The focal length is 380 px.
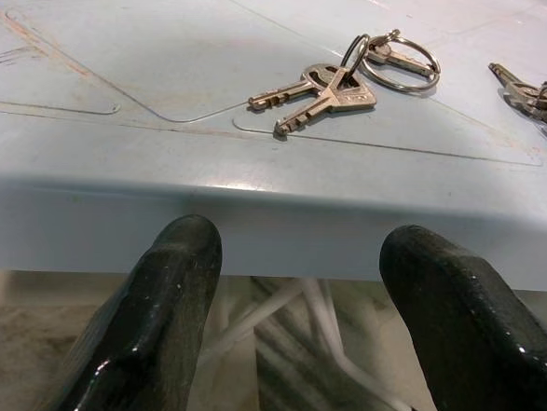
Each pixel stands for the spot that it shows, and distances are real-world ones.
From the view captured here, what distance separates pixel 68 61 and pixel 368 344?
0.89 metres

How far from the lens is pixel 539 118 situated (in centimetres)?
18.8

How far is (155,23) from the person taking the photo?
179 mm

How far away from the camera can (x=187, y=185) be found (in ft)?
0.36

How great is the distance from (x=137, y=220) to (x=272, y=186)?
4.1 centimetres

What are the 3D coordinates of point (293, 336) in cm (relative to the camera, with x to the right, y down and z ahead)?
(4.5, 30.1, 86.9)

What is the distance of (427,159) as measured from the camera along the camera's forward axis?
14.4 centimetres

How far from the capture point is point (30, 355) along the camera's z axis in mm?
783

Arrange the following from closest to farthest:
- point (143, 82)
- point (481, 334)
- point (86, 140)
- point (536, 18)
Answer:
point (481, 334) < point (86, 140) < point (143, 82) < point (536, 18)

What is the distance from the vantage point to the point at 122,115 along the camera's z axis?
5.04 inches

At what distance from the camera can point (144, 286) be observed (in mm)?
64

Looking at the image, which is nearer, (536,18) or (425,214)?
(425,214)

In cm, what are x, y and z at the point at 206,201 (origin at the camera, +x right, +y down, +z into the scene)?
(-2.0, -0.1, 11.1)

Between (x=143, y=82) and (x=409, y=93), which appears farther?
(x=409, y=93)

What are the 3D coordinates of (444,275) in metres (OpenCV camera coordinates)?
(0.033, 0.013, 0.072)

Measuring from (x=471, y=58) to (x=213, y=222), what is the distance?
0.673 ft

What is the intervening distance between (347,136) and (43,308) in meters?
0.91

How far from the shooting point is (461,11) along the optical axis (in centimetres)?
30.4

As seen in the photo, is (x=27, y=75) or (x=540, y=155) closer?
(x=27, y=75)

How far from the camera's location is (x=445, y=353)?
70 mm

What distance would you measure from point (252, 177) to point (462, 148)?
94 mm

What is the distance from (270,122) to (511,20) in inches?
11.66

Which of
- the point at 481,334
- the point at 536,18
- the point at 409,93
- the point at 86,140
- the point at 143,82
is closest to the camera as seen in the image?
the point at 481,334
